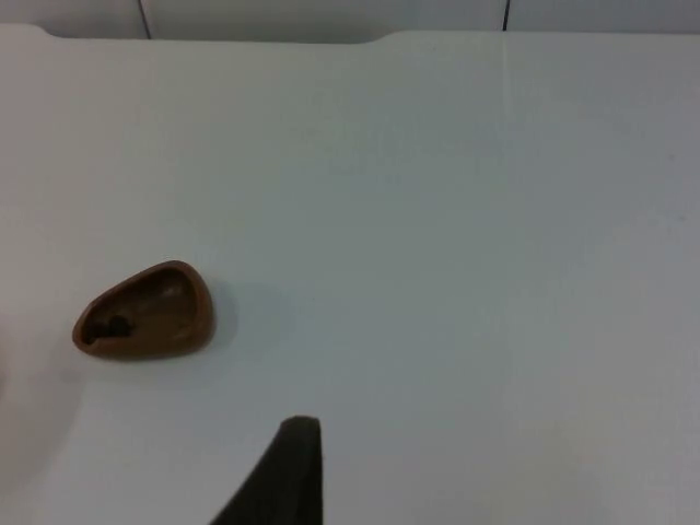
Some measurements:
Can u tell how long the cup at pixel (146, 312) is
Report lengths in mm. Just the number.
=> 95
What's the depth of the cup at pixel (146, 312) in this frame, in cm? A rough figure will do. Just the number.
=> 48
